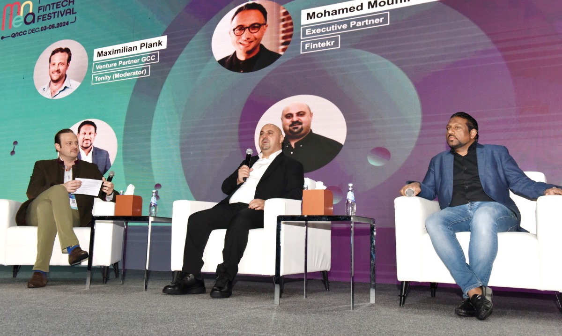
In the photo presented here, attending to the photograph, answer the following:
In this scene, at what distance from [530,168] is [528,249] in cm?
126

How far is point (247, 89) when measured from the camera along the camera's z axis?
4.39 m

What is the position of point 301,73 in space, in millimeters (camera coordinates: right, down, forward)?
(180, -832, 4164)

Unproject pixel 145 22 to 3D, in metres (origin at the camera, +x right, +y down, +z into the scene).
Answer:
(-1.45, -1.55, 5.03)

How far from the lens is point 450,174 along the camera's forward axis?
110 inches

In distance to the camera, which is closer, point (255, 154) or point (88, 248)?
point (88, 248)

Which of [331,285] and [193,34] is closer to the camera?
[331,285]

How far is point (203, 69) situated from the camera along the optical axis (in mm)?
4637

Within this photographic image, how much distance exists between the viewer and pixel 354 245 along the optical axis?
3799mm

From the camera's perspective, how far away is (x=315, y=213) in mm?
2701

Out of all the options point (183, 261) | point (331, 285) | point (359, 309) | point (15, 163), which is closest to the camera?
point (359, 309)

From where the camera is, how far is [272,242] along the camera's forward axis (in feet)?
9.19

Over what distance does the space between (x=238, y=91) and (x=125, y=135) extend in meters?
1.35

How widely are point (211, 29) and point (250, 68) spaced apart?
2.14ft

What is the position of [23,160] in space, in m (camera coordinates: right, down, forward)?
(-2.95, -0.09, 5.39)

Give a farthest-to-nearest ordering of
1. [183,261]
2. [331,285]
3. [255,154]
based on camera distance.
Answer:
[255,154], [331,285], [183,261]

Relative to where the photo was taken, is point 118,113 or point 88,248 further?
point 118,113

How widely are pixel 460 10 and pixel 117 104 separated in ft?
11.3

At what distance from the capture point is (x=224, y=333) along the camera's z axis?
1688 millimetres

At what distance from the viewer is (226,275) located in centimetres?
275

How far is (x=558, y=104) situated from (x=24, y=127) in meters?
5.37

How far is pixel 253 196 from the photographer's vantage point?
3.34m

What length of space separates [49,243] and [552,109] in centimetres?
361
